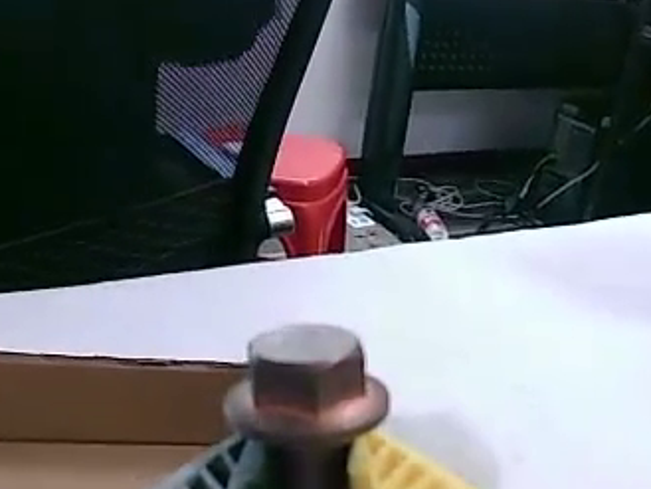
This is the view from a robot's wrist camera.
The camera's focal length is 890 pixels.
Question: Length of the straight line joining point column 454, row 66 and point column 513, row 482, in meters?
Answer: Around 2.096 m.

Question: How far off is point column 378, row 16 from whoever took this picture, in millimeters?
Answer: The depth is 2478 mm.

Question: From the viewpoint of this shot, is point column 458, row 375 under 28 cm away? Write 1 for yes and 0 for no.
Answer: 0

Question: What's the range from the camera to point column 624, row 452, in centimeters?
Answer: About 40.9 cm from the camera.

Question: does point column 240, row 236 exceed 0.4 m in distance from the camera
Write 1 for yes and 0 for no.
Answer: 1

